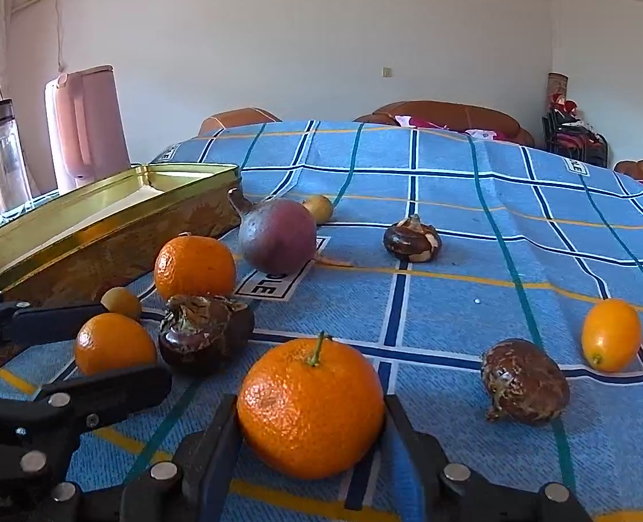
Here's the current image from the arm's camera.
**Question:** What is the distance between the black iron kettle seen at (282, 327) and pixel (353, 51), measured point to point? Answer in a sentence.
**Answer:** I don't see any black iron kettle in this image.

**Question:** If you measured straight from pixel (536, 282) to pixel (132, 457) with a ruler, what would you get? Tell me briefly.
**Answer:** Around 245 millimetres.

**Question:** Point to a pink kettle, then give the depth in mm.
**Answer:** (86, 126), 412 millimetres

